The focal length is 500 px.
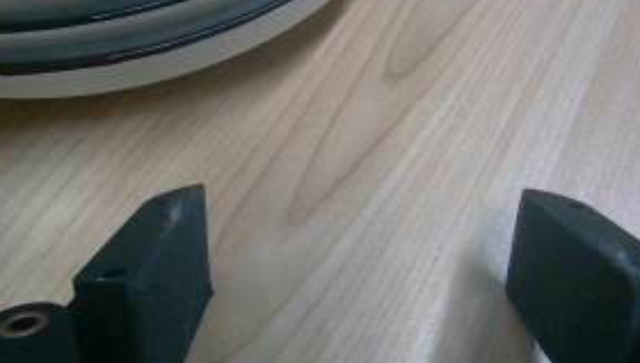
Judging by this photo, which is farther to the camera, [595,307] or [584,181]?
[584,181]

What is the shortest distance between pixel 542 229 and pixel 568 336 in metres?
0.02

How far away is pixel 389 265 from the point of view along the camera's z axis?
10.7 centimetres

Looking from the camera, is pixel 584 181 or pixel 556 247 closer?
pixel 556 247

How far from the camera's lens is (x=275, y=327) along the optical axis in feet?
0.33

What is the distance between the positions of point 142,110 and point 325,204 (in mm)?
54

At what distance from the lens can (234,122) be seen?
126 mm

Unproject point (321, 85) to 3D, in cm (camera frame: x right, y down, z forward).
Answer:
(0.0, -2.5, 13.3)

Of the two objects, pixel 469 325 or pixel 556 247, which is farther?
pixel 469 325

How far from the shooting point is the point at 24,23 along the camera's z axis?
0.09m

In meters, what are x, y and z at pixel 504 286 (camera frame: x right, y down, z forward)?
(0.039, 0.022, 0.105)

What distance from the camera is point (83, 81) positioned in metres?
0.10

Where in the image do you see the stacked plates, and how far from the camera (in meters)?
(115,12), 0.088 meters

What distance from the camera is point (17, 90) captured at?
0.10 meters

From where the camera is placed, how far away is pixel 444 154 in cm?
12.2

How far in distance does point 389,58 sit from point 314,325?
77 millimetres

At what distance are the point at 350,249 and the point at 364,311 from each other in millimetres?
14

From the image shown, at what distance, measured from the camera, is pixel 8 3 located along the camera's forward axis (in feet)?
0.27
